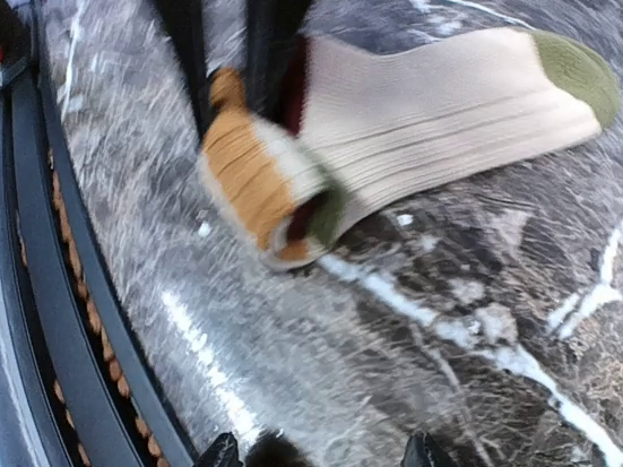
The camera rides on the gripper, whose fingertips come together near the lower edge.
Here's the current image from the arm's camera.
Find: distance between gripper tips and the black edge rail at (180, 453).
4.7 cm.
